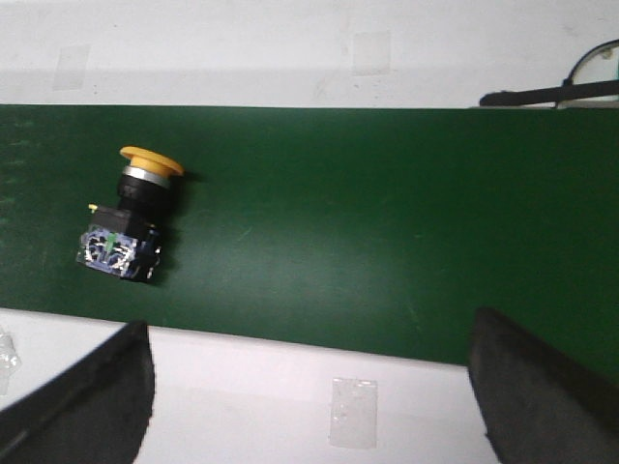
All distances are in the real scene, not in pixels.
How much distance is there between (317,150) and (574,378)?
23.8cm

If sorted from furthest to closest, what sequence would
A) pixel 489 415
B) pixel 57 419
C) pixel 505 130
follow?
pixel 505 130 → pixel 489 415 → pixel 57 419

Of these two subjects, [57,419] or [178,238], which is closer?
[57,419]

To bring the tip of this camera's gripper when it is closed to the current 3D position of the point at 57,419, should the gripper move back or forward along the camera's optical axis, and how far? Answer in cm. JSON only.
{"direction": "back", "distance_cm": 4.2}

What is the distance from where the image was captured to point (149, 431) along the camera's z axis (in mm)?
345

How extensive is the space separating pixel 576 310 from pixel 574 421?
0.205 metres

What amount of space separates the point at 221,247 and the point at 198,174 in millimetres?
54

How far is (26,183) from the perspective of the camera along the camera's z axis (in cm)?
33.8

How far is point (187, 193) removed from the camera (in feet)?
1.032

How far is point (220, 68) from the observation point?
0.425 meters

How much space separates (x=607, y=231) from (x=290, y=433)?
0.233 meters

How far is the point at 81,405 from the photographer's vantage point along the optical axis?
0.082 metres

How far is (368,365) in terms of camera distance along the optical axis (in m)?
0.332

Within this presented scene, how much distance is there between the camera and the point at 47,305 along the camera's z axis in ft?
1.015

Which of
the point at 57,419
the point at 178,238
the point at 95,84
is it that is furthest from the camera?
the point at 95,84

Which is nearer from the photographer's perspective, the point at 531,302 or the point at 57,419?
the point at 57,419

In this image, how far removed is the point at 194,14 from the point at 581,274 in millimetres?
383

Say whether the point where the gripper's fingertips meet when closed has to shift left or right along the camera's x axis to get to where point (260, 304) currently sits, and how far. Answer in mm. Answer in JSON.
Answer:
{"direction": "left", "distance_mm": 30}

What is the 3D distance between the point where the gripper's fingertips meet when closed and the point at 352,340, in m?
0.158

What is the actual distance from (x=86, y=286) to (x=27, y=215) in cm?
7.3

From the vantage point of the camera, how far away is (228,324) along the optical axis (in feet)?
0.934

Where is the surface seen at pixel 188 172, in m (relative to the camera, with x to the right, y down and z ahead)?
(-0.079, -0.032, 0.319)

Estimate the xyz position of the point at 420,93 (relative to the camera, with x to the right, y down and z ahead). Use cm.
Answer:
(9.0, -10.1, 38.0)

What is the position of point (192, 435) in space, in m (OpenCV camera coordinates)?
(-0.080, 0.152, 0.339)

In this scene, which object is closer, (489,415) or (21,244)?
(489,415)

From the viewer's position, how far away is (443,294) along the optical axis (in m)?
0.267

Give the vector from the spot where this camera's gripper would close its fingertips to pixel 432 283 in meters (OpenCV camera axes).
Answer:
(0.068, 0.004, 0.153)
